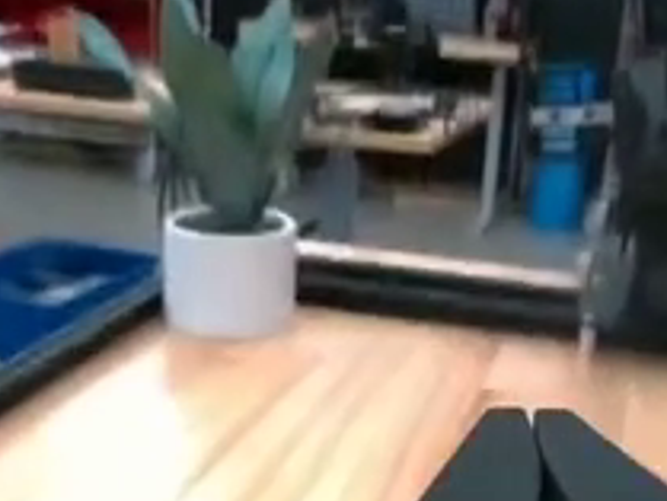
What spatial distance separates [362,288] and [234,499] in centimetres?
31.8

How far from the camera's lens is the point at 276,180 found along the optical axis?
2.454ft

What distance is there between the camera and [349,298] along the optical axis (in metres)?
0.81

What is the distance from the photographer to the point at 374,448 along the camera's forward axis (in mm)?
575

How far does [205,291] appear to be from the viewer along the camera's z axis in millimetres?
729

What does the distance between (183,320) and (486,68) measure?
13.522ft

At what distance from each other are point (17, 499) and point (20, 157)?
453.6 cm

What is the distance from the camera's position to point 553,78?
4.69 metres

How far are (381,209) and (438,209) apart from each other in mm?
276

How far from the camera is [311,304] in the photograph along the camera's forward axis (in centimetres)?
81.6

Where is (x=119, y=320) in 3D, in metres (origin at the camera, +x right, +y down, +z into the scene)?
(-0.145, 0.049, 0.729)

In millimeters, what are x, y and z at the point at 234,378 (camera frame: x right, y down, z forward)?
(-61, 82, 666)

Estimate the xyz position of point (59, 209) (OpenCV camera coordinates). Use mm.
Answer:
(-1021, -153, 4023)

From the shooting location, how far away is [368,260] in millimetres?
902

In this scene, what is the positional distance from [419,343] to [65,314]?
7.171 ft

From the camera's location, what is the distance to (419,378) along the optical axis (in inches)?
26.65

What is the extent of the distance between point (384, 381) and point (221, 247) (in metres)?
0.15

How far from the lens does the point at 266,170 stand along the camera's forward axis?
72.5 cm
